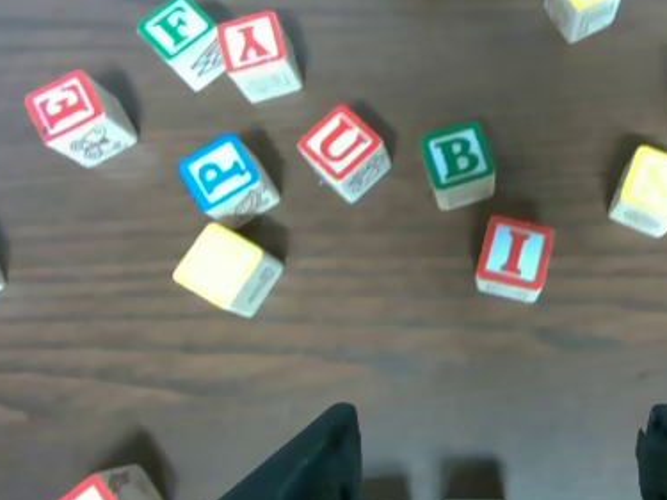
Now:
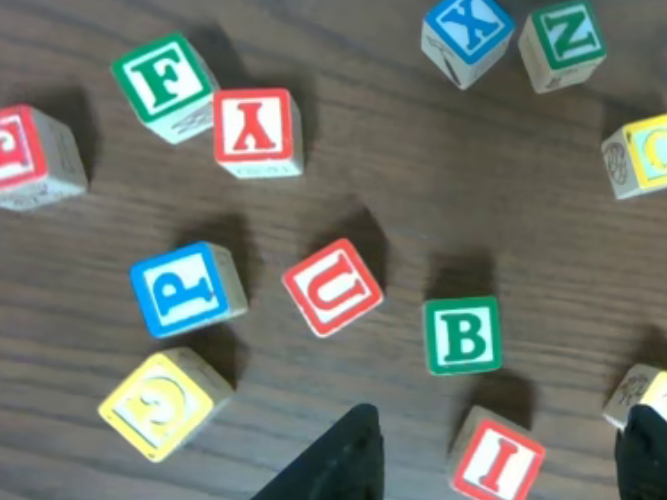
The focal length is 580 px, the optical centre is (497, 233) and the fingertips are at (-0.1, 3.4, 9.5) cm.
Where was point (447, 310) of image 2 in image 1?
[438, 138]
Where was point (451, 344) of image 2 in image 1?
[448, 165]
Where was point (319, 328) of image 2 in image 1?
[337, 177]
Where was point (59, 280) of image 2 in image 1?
[130, 211]
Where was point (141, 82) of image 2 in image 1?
[160, 32]
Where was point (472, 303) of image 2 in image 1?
[458, 128]
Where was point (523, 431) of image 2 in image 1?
[531, 223]
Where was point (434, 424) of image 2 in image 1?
[458, 257]
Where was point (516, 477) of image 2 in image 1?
[534, 259]
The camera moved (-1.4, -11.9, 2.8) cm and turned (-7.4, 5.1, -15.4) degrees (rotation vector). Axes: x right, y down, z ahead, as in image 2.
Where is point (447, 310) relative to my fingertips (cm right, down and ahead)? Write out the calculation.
Same point in image 1: (438, 138)
Lens distortion: small
Without the rotation = (438, 138) rotated by (7.4, -5.1, 15.4) degrees = (422, 38)
Shift in y = 38 - 310 = -272 px
Pixels from centre = 38 - 233 = -195 px
Depth = (focal length × move down - pixels from centre × move ahead) / shift = (580 × (-11.9) - (-195) × 2.8) / (-272) = (-6902 - (-546)) / (-272) = -6356 / (-272) = 23.4 cm
Right of the camera = (x - centre x) × depth / focal length = (447 - 497) × 23.4 / 580 = -2.0 cm
Down from the camera = (y - centre y) × depth / focal length = (310 - 233) × 23.4 / 580 = 3.1 cm
From the fingertips = (right, down, depth) - fingertips = (-2.0, 3.1, 23.4) - (-0.1, 3.4, 9.5) = (-1.9, -0.3, 13.9) cm
Would closing now pinch that exact spot? no
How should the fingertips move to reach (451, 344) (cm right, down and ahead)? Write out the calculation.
Same point in image 1: (448, 165)
Lens distortion: small
Without the rotation = (448, 165) rotated by (7.4, -5.1, 15.4) degrees = (425, 69)
Shift in y = 69 - 344 = -275 px
Pixels from centre = 69 - 233 = -164 px
Depth = (focal length × move down - pixels from centre × move ahead) / shift = (580 × (-11.9) - (-164) × 2.8) / (-275) = (-6902 - (-459.2)) / (-275) = -6442.8 / (-275) = 23.4 cm
Right of the camera = (x - centre x) × depth / focal length = (451 - 497) × 23.4 / 580 = -1.9 cm
Down from the camera = (y - centre y) × depth / focal length = (344 - 233) × 23.4 / 580 = 4.5 cm
From the fingertips = (right, down, depth) - fingertips = (-1.9, 4.5, 23.4) - (-0.1, 3.4, 9.5) = (-1.8, 1.1, 13.9) cm
Would closing now pinch that exact spot? no
